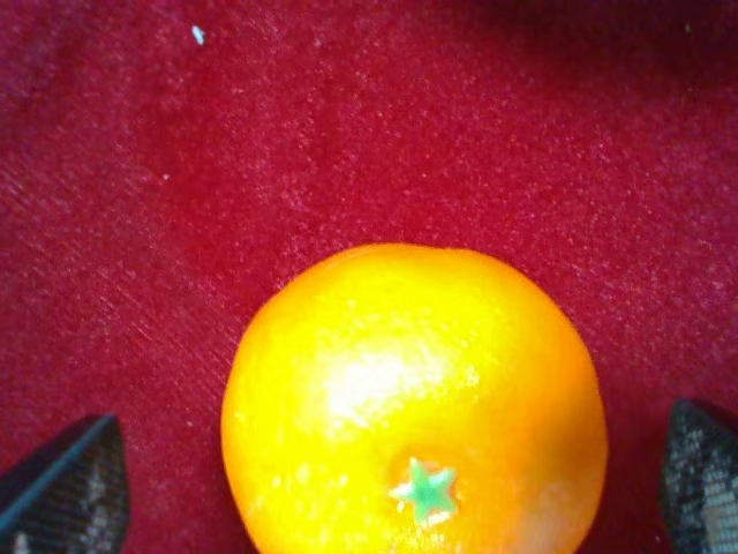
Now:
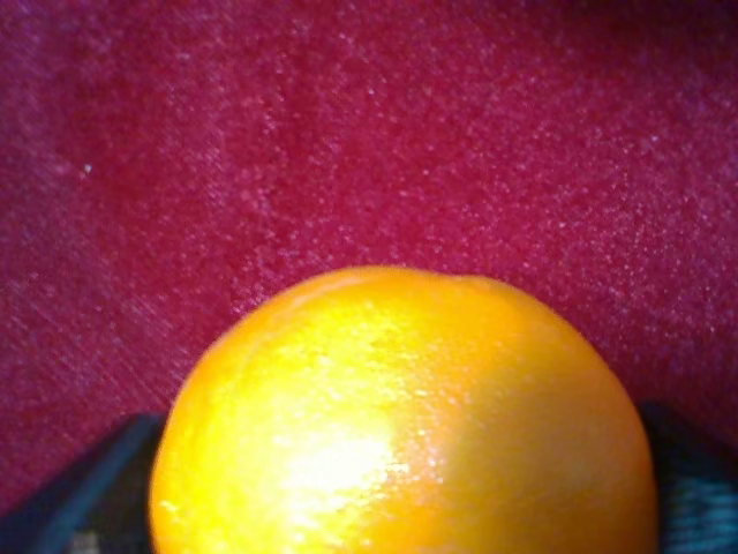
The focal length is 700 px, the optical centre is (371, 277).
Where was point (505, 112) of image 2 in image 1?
[484, 128]
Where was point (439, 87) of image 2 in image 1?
[433, 109]
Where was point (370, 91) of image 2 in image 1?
[379, 114]
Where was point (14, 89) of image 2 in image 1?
[110, 118]
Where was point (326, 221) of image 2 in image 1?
[347, 215]
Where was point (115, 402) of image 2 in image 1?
[182, 363]
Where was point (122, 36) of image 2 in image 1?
[192, 77]
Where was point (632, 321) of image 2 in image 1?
[592, 291]
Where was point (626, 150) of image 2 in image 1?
[580, 155]
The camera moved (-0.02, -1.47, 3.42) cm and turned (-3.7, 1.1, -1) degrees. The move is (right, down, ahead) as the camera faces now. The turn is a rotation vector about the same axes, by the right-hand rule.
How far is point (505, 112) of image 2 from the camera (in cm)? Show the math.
Same point in image 1: (484, 128)
Lens distortion: small
With the camera's turn undone = (484, 128) rotated by (3.7, -1.1, 1) degrees = (475, 82)
Shift in x = 475 - 505 = -30 px
Pixels from centre = 475 - 371 = 104 px
Depth = (focal length · move right - pixels from centre · move ahead) / shift = (700 · (-0.02) - 104 · 3.42) / (-30) = (-14 - 355.68) / (-30) = -369.68 / (-30) = 12.3 cm
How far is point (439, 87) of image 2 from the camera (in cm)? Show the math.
Same point in image 1: (433, 109)
Lens distortion: small
With the camera's turn undone = (433, 109) rotated by (3.7, -1.1, 1) degrees = (424, 62)
Shift in y = 62 - 87 = -25 px
Pixels from centre = 62 - 277 = -215 px
Depth = (focal length · move down - pixels from centre · move ahead) / shift = (700 · (-1.47) - (-215) · 3.42) / (-25) = (-1029 - (-735.3)) / (-25) = -293.7 / (-25) = 11.7 cm
